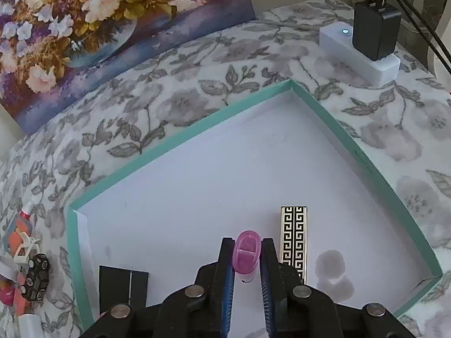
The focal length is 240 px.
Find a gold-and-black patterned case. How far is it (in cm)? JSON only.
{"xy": [294, 238], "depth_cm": 17.2}
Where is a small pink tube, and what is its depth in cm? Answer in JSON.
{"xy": [247, 252], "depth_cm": 10.9}
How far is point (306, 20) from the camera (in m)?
0.334
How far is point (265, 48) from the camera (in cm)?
31.3
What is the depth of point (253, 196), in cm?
21.2
